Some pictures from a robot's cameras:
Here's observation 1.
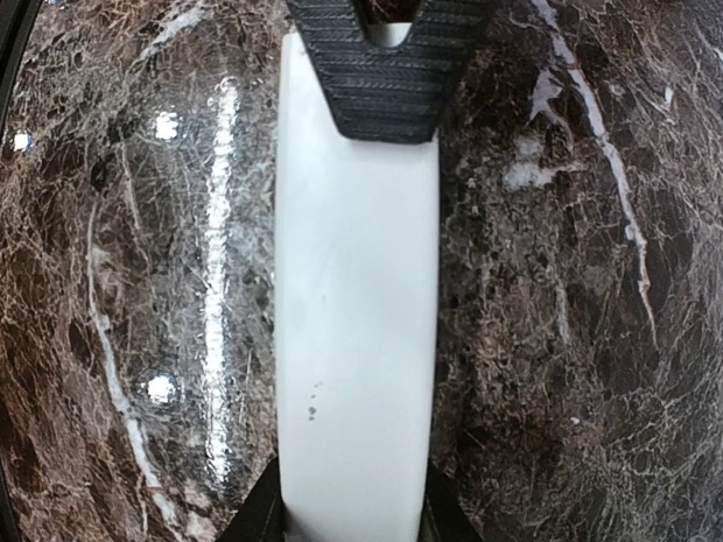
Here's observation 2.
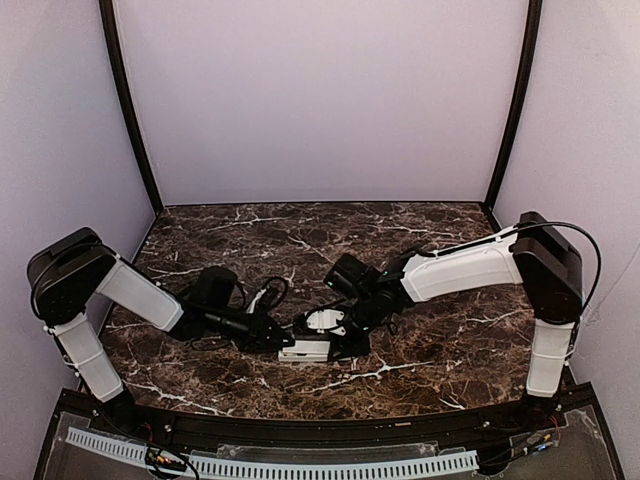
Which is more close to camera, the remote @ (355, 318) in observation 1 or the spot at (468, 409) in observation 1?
remote @ (355, 318) in observation 1
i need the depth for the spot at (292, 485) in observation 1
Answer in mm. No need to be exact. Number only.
73
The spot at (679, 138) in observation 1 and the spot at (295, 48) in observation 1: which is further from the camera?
spot at (679, 138) in observation 1
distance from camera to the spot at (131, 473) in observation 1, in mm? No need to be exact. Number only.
105
